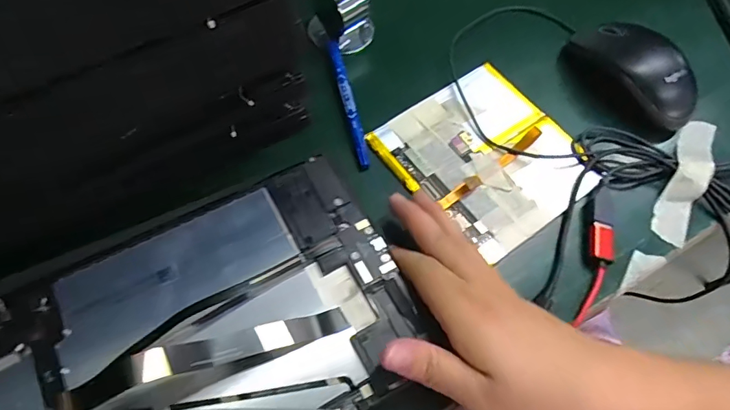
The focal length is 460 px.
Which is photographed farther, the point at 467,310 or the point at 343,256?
the point at 343,256

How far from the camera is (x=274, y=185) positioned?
29.4cm

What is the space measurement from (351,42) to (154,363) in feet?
0.943

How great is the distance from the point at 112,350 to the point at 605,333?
0.455 m

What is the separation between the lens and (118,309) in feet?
0.847

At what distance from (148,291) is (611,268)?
11.36 inches

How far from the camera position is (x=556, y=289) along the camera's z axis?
297 mm

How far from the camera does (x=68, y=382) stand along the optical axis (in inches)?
9.29

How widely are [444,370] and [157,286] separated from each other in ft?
0.544

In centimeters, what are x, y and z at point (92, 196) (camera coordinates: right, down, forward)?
(-19.5, -0.6, 33.0)

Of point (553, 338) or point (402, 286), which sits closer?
point (553, 338)

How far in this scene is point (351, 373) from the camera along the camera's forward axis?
24.8 centimetres

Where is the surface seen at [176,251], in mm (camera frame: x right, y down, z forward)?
(-112, 28, 273)

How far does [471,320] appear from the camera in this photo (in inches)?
9.04

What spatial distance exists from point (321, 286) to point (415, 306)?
0.055 metres

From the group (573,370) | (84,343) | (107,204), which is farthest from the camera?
(107,204)

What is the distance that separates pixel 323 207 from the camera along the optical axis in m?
0.288

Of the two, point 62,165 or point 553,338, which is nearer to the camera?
point 553,338

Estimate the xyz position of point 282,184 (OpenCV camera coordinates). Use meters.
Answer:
(-0.053, -0.013, 0.294)

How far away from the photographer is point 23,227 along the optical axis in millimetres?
299

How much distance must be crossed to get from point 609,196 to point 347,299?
7.84 inches

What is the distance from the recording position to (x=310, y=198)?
0.290 m

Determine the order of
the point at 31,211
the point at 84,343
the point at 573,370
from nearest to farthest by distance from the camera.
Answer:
the point at 573,370
the point at 84,343
the point at 31,211
